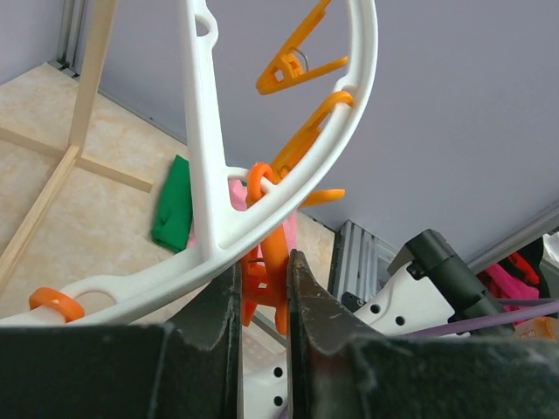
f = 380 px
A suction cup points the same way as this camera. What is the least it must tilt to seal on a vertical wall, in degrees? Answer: 39 deg
